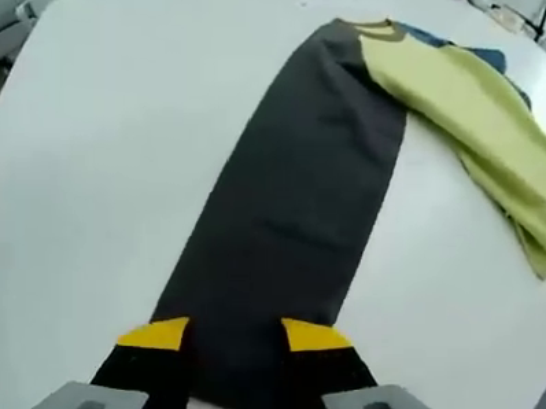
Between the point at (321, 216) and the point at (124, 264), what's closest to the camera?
The point at (124, 264)
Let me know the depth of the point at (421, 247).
0.185m
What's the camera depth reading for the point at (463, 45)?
0.445m
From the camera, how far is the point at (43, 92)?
0.236m
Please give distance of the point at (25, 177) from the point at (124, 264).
0.130m
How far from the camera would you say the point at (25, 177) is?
0.176m
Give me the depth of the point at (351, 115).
0.244m
